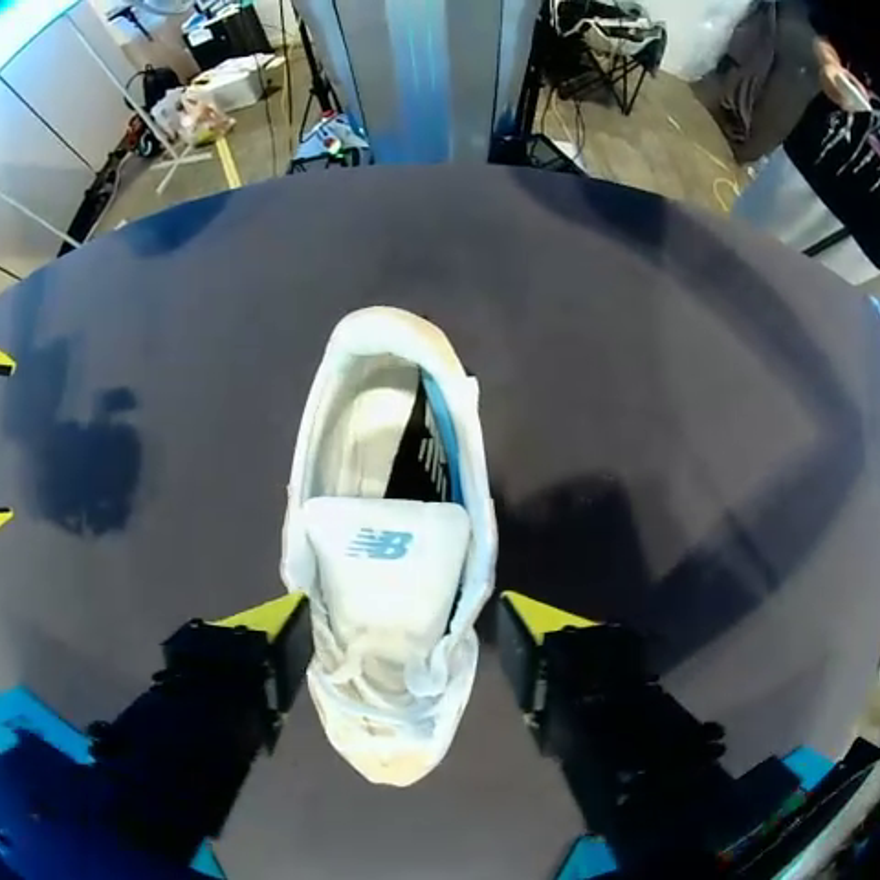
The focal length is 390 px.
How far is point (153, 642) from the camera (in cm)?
25.8
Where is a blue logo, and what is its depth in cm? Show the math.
Location: (376, 545)
Endpoints: (353, 542), (407, 547)
Size in pixels = √((407 − 353)² + (547 − 542)²) = 54 px
Real size ≈ 2.2 cm
Depth = focal length × real size ÷ size in pixels = 390 × 2.2 ÷ 54 = 15.9 cm
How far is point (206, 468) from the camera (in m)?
0.271
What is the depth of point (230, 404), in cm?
27.5
